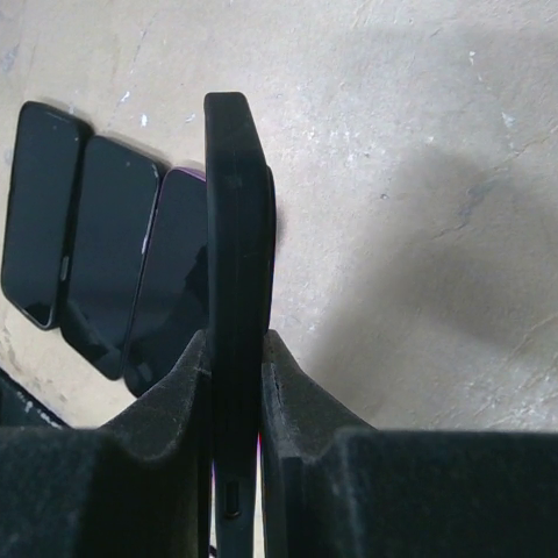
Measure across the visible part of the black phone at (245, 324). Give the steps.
Real span ≈ 1.3 cm
Opposite edges: (208, 325), (267, 324)
Apparent span = sqrt((267 - 208)^2 + (325 - 324)^2) = 59 px
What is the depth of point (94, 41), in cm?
30.8
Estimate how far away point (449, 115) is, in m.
0.192
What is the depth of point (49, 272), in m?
0.349
